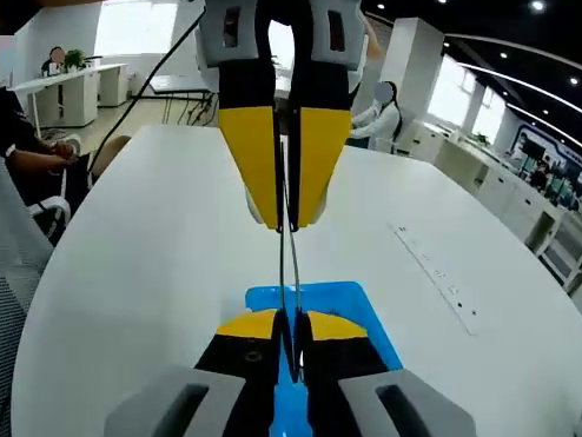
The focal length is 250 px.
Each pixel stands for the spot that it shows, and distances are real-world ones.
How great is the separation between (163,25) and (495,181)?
17.290 ft

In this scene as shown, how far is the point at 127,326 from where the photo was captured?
7.66 inches

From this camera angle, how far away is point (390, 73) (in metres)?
3.598

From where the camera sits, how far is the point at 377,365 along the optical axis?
0.065m

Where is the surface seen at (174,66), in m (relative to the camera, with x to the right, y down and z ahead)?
(-1.991, -2.524, 3.302)

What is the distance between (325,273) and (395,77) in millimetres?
4406

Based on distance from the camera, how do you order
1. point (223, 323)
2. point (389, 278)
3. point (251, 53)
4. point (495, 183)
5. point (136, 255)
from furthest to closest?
point (495, 183), point (389, 278), point (136, 255), point (223, 323), point (251, 53)

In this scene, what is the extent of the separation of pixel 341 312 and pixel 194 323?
162 millimetres

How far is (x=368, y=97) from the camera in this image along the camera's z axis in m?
3.979

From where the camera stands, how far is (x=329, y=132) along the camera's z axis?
3.47 inches

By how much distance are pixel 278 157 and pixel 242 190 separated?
1.241ft

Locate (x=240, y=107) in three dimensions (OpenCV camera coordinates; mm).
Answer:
(-18, -40, 83)

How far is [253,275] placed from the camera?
302 mm

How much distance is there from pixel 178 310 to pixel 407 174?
2.564 feet

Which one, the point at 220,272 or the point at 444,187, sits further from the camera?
the point at 444,187

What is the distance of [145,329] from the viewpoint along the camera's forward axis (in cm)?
20.1

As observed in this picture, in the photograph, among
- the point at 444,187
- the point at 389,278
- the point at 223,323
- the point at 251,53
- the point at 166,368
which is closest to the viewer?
the point at 251,53

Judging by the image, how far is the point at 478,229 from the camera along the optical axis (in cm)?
56.4

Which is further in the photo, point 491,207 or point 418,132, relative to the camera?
point 418,132

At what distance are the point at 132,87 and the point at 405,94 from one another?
4.903m

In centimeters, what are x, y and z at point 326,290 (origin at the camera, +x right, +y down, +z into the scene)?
(3.7, 7.4, 24.8)

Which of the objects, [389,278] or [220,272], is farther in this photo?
[389,278]

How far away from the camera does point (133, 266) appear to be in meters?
0.256
